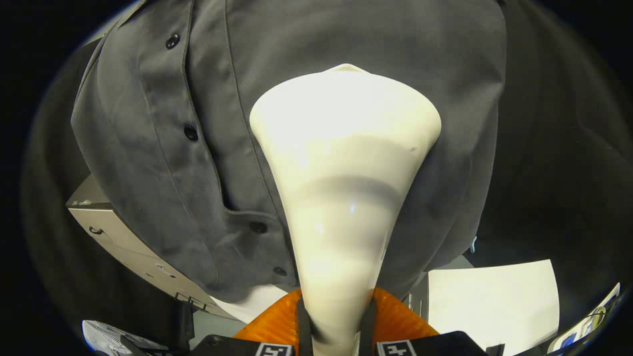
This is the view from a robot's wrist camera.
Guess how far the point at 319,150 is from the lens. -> The camera depth at the point at 319,150 is 10.1 cm.
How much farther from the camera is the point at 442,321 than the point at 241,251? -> How much farther the point at 442,321 is than the point at 241,251 from the camera: 11.8 cm.
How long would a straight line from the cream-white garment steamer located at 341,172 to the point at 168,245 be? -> From the cream-white garment steamer located at 341,172 to the point at 168,245 it is 28.7 cm.
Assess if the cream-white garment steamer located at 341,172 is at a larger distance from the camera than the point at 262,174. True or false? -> False.
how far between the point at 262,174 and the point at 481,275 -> The distance of the point at 262,174 from the point at 481,275 is about 61.4 cm.
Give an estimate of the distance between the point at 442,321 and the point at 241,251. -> The point at 241,251 lies at a distance from the point at 442,321 of about 48.5 cm.
